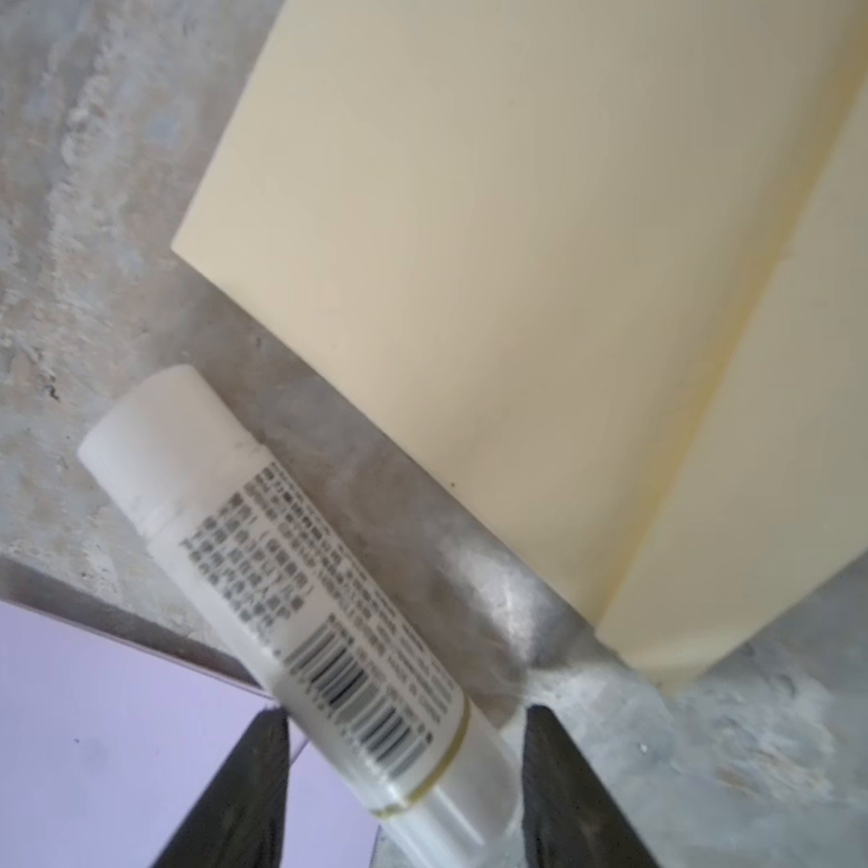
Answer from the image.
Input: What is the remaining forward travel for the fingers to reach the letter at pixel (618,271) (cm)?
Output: 1.8 centimeters
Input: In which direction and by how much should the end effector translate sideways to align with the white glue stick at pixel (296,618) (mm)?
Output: 14 millimeters to the left
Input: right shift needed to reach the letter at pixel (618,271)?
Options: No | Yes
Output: Yes
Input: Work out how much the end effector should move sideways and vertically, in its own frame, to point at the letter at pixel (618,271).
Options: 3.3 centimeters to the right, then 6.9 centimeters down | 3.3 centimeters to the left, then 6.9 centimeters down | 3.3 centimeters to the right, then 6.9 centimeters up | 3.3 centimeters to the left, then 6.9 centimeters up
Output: 3.3 centimeters to the right, then 6.9 centimeters up
